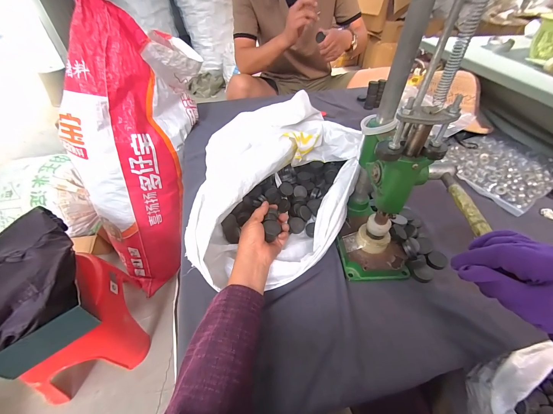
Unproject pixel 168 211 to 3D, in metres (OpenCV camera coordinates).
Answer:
(-0.372, 0.016, 0.872)

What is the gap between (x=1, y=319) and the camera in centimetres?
48.1

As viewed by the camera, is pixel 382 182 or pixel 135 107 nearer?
pixel 382 182

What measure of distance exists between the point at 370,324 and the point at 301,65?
112.1cm

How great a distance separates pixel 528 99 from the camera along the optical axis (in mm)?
666

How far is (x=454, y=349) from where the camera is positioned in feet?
1.24

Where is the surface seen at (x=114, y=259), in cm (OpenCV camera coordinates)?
(-68.3, 22.2, 106.0)

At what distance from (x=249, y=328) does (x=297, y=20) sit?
2.928 ft

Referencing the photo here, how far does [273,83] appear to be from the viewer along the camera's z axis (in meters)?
1.15

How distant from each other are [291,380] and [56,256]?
574 mm

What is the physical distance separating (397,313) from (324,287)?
0.12 m

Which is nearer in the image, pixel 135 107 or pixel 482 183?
pixel 482 183

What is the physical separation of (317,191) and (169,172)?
1.612 ft

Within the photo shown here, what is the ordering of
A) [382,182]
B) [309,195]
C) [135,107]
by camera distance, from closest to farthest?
[382,182] < [309,195] < [135,107]

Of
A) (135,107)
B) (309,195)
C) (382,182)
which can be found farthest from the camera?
(135,107)

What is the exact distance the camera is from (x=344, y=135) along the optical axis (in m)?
0.54

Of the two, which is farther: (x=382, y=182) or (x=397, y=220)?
(x=397, y=220)

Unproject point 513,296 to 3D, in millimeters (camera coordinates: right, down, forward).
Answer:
(234, 88, 249)

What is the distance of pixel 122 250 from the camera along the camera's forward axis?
36.32 inches

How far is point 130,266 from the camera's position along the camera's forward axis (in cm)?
95.7

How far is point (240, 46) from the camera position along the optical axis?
1.02 metres

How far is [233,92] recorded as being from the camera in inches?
38.78

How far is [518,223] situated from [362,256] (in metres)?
0.38
